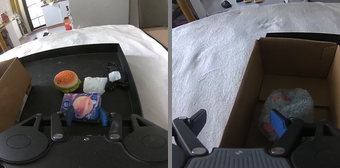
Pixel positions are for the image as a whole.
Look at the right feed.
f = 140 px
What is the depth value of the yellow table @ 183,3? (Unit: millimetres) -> Maybe 838 mm.
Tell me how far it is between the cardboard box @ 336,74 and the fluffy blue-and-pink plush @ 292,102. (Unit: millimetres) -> Roughly 96 mm in a straight line.
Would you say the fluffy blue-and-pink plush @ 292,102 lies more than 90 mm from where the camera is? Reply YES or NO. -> YES.
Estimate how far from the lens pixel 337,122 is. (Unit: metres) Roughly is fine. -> About 0.17 m from the camera.
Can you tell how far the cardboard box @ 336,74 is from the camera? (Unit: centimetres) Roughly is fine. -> Its depth is about 20 cm.
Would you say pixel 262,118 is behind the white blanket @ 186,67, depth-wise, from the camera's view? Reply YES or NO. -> NO.
